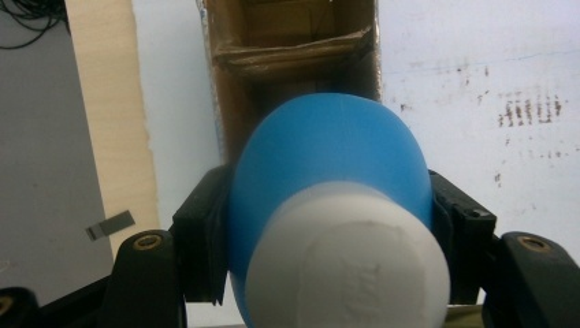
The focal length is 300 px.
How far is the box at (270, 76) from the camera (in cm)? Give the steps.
Actual size: about 10.3 cm
Edges: (212, 80), (379, 71)
Apparent size = sqrt((379 - 212)^2 + (80 - 71)^2) = 167 px
Distance from the camera = focal length * actual size / apparent size = 300 * 10.3 / 167 = 18.5 cm
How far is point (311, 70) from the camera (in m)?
0.270
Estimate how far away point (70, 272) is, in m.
1.095
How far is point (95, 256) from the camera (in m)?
1.085
